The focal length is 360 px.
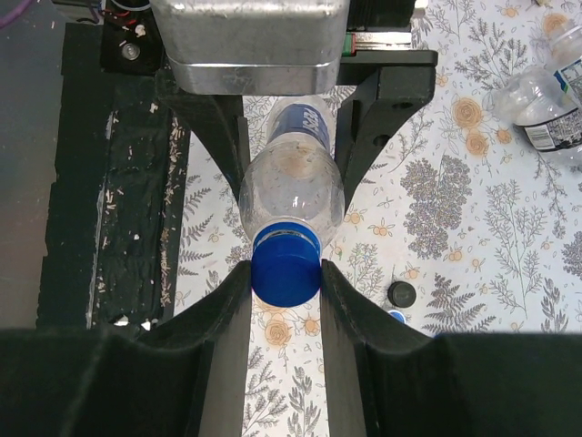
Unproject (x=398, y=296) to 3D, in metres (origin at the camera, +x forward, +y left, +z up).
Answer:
(0.403, -0.121, -0.083)

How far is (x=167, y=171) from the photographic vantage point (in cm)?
41.1

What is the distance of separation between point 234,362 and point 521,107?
0.461 meters

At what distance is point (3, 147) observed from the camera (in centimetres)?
38.8

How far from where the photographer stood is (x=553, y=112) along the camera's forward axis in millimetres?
397

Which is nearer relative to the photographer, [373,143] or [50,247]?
[373,143]

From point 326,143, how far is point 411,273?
0.246 meters

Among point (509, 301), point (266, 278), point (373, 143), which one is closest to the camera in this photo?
point (266, 278)

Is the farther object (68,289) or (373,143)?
(68,289)

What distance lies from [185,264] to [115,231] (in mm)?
86

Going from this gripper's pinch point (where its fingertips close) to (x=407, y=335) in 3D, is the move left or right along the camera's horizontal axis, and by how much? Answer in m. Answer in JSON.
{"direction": "right", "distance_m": 0.026}

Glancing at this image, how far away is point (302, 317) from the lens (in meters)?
0.400

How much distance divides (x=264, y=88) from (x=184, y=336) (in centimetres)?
6.0

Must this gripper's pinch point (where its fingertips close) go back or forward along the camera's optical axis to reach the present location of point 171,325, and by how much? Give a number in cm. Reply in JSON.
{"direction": "back", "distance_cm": 6.8}

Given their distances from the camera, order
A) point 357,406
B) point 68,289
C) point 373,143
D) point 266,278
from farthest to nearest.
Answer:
1. point 68,289
2. point 373,143
3. point 266,278
4. point 357,406

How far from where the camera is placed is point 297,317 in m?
0.400

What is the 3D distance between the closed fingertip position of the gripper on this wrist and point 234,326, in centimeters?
6.7

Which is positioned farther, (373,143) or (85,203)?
(85,203)

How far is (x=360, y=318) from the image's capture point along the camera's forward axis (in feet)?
0.284

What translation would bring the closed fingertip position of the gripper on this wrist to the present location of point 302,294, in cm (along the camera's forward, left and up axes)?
(0.1, -0.6, -1.1)

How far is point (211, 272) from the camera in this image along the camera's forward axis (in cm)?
39.6

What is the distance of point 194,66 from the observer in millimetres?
81

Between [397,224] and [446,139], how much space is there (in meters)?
0.125

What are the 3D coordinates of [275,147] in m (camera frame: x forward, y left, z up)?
(0.196, 0.009, 0.041)

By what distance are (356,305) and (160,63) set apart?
41.2 cm

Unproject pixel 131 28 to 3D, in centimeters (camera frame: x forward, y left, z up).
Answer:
(40.9, 18.5, 22.4)

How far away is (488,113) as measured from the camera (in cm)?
44.8
